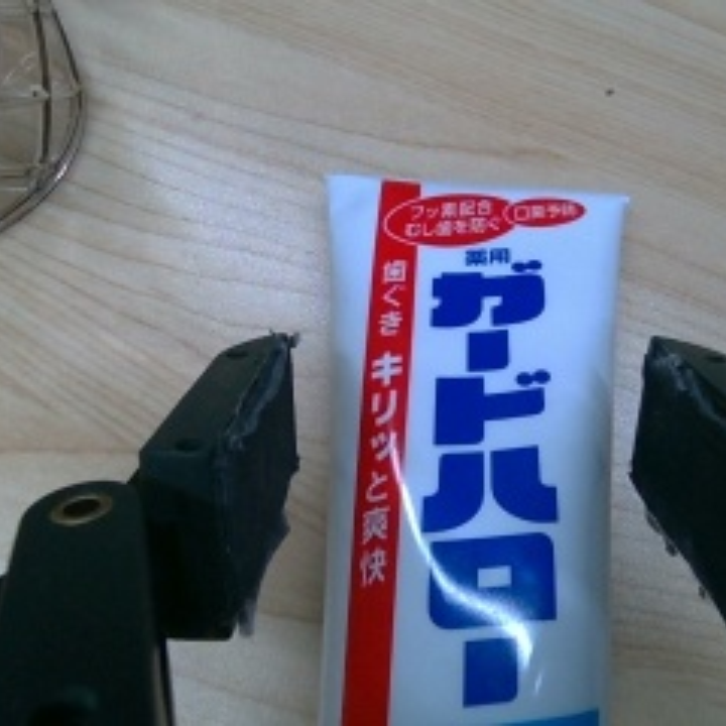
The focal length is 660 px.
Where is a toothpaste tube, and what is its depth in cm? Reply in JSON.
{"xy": [473, 267], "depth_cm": 11.7}
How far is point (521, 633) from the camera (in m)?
0.086
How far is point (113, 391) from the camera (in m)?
0.127
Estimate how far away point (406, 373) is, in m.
0.104
